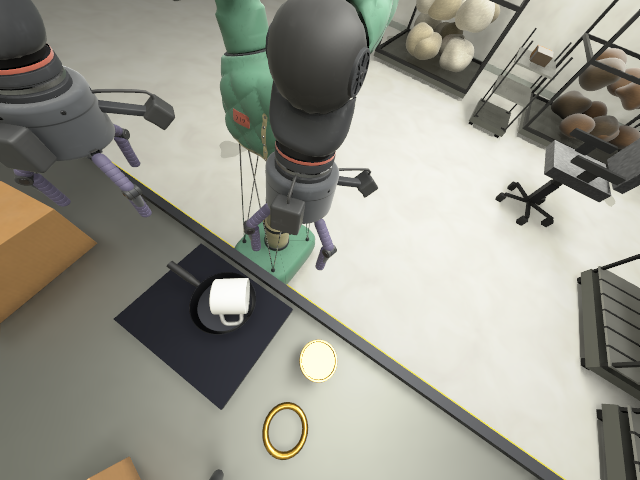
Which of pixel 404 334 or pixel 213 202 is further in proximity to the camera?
pixel 213 202

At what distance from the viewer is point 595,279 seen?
2.101m

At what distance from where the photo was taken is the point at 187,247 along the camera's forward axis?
79.8cm

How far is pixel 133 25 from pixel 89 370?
15.126ft

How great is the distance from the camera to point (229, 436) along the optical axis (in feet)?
1.881

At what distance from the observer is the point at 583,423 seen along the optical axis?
5.228 ft

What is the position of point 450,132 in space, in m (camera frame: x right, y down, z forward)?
(1.797, -1.480, 3.223)

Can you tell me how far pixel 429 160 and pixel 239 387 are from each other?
2.988m

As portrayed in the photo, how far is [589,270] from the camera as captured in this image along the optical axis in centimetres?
216.9

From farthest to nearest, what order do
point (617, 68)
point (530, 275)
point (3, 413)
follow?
1. point (617, 68)
2. point (530, 275)
3. point (3, 413)

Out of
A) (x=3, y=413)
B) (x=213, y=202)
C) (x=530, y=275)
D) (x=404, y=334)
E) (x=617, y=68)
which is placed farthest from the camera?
(x=617, y=68)

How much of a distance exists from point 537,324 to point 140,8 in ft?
20.562

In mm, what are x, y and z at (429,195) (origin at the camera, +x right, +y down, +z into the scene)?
(1166, -474, 2493)

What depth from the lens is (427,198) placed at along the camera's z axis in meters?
2.464

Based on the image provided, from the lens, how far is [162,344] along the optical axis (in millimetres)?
622

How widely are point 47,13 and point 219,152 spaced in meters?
3.288

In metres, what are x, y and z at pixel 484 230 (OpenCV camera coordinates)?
(1.666, -0.096, 2.370)

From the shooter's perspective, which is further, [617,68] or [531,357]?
[617,68]

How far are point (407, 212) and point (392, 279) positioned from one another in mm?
771

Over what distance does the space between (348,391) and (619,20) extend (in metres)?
6.515

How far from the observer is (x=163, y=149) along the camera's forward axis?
217.4cm

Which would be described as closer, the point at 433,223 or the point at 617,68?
the point at 433,223

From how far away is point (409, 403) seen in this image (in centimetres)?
67.7
